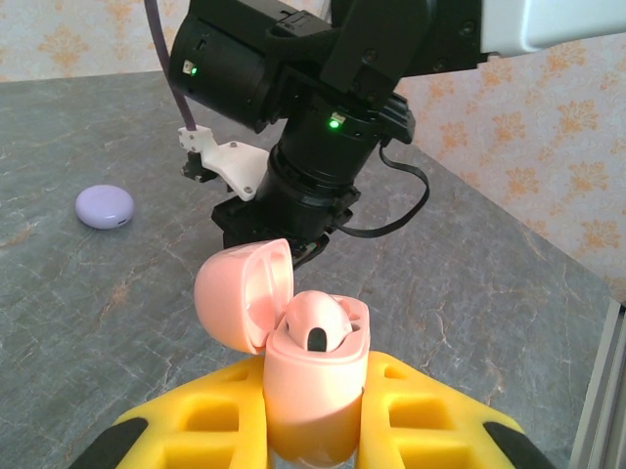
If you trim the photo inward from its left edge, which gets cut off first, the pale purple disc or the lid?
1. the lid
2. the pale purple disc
2
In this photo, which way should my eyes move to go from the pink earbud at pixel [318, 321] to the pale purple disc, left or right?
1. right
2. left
2
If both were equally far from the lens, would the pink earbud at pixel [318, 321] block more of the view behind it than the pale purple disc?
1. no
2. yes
1
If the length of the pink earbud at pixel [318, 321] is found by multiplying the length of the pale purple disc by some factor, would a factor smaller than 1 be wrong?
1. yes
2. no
2
